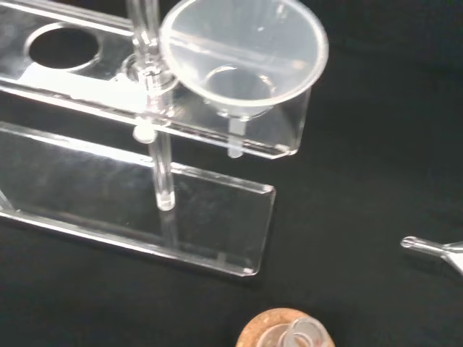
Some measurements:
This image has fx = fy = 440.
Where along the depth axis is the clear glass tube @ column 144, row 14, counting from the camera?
24.7 centimeters
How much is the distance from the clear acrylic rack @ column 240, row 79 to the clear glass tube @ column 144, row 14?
6.6 centimeters
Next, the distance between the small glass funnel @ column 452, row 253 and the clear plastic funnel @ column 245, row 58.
28.1 centimeters
